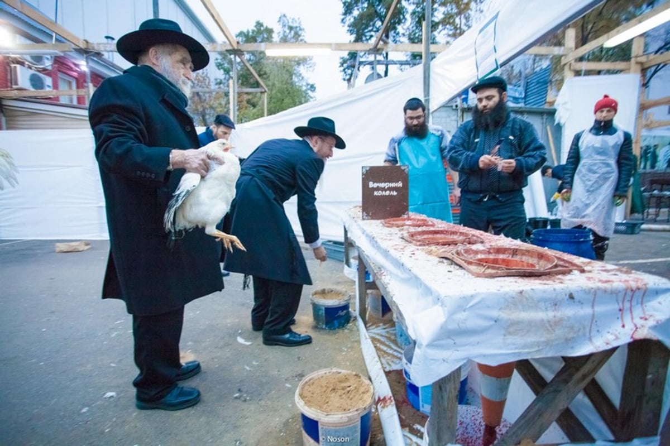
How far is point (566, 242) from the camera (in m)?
1.885
